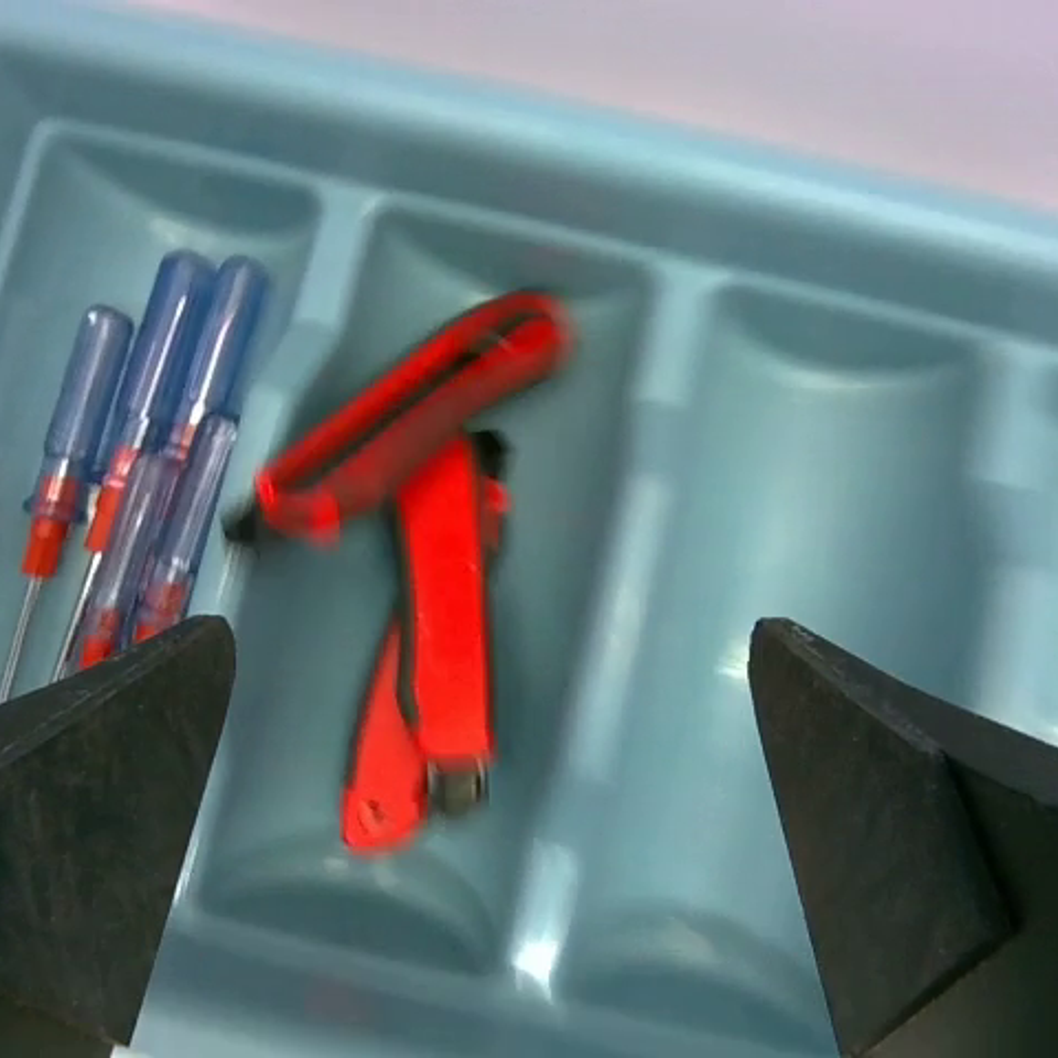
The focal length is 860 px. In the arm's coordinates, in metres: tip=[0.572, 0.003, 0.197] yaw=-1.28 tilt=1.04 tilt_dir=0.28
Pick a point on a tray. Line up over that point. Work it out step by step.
Tray: at (494, 860)
Spot straight below the gripper: (501, 654)
Offset right in the picture ≈ -0.002 m
Offset up in the picture ≈ -0.070 m
Picture right, in the arm's axes = (cos(yaw), sin(yaw)) = (cos(-1.28), sin(-1.28)) = (0.287, -0.958)
Picture up, in the arm's axes = (-sin(yaw), cos(yaw)) = (0.958, 0.287)
Move = offset right × picture right + offset up × picture up = -0.002 × (0.287, -0.958) + (-0.070) × (0.958, 0.287) = (-0.068, -0.018) m
Goal = tip + move = (0.572, 0.003) + (-0.068, -0.018) = (0.504, -0.015) m
Distance to move = √((-0.068)² + (-0.018)²) = 0.070 m
Lined up before the move (within 0.02 m)? 0.070 ≥ 0.02, so no
